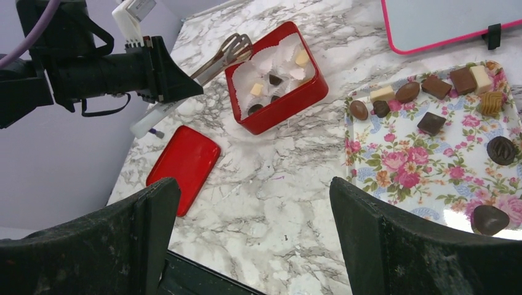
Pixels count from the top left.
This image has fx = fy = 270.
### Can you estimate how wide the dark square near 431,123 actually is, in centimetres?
About 2.7 cm

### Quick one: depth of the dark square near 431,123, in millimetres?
About 371 mm

